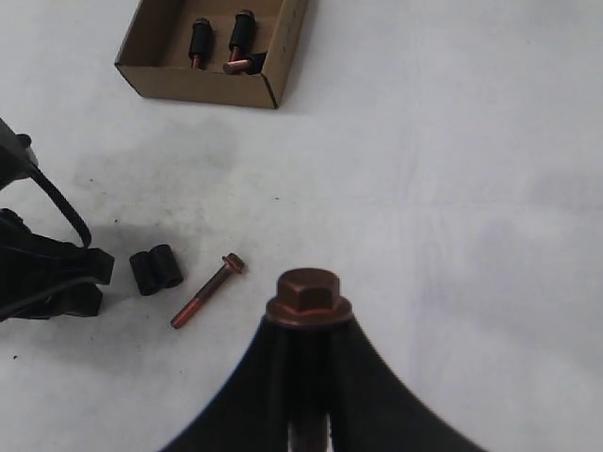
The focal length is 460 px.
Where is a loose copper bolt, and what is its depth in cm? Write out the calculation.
Pixel: (206, 291)
Endpoints: (172, 318), (239, 258)
Span in pixels = sqrt((239 - 172)^2 + (318 - 258)^2) = 90 px
Actual span: about 7.2 cm
Depth = focal length * actual span / span in pixels = 460 * 7.2 / 90 = 36.8 cm
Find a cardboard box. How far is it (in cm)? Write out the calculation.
Pixel: (197, 82)
Endpoints: (124, 40), (294, 55)
Span in pixels = sqrt((294 - 124)^2 + (55 - 40)^2) = 171 px
Actual span: about 16.3 cm
Depth = focal length * actual span / span in pixels = 460 * 16.3 / 171 = 43.8 cm
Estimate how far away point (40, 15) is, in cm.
55.4
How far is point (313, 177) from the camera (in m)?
0.410
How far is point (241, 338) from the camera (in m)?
0.365
